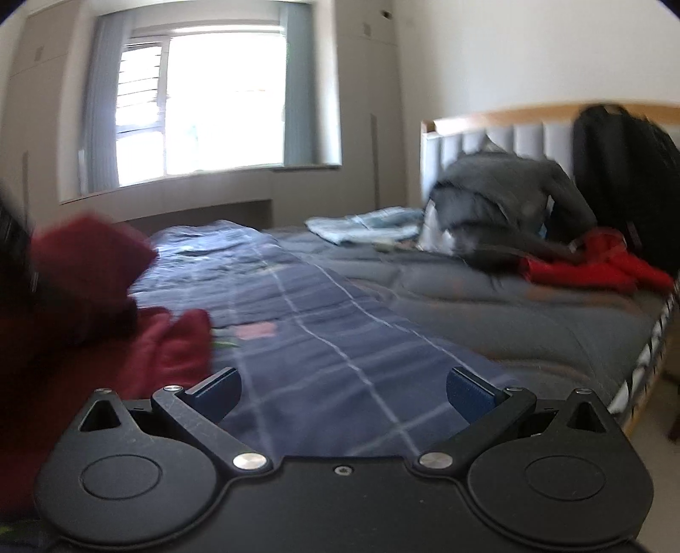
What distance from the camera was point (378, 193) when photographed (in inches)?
85.32

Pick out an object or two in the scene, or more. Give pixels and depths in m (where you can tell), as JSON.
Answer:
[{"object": "black backpack", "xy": [620, 179]}, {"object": "padded headboard", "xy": [527, 136], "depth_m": 1.047}]

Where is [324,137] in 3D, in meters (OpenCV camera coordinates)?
(-0.155, -1.136, 2.138)

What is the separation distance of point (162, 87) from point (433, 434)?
2.816m

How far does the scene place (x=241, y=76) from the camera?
2.044 m

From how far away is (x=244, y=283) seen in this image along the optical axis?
0.448m

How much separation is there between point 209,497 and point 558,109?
1435mm

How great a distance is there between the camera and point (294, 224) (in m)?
1.968

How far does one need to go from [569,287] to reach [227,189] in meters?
1.785

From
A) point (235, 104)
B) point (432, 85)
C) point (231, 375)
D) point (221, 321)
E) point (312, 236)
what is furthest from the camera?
point (235, 104)

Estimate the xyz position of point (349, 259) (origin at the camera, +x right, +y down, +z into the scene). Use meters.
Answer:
(0.009, -0.078, 0.743)

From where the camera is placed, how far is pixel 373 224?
116.9 centimetres

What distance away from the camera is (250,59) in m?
2.024

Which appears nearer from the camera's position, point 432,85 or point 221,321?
point 221,321

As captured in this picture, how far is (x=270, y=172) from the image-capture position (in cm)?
181.4

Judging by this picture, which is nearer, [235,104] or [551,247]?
[551,247]

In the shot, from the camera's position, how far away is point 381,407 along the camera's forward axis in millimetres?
161

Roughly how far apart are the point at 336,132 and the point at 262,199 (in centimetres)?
69.8
